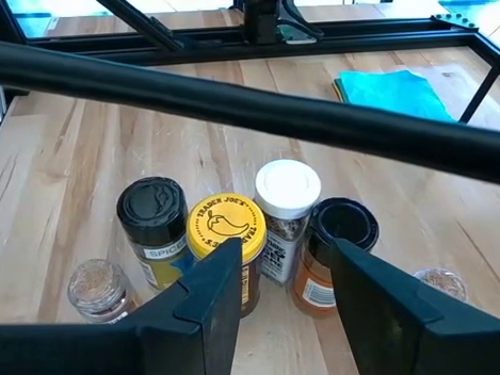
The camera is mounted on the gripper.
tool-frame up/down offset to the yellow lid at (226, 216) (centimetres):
down: 3.3
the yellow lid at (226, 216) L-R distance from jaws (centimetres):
left: 2.9
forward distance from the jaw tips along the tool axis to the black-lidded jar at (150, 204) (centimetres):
10.9
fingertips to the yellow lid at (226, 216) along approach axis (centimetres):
10.0
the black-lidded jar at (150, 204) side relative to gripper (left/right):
left
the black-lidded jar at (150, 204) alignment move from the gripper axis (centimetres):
left: 7.8, down: 2.8
